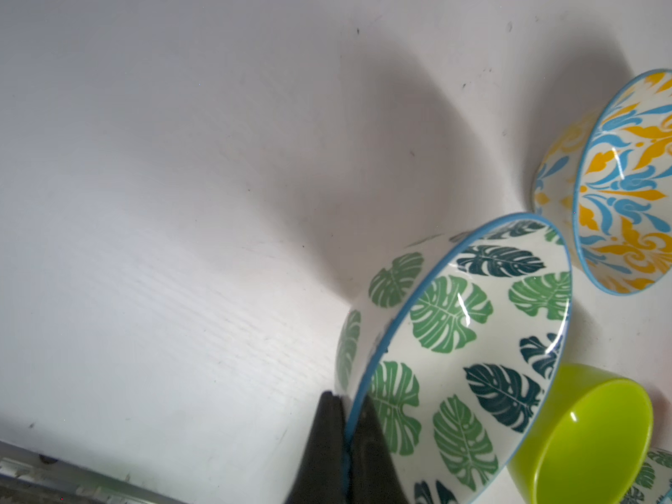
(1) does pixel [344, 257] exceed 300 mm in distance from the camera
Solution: no
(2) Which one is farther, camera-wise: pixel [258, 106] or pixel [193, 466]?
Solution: The more distant is pixel [193, 466].
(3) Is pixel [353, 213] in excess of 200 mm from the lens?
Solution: no
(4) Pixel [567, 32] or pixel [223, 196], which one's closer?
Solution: The closer one is pixel [223, 196].
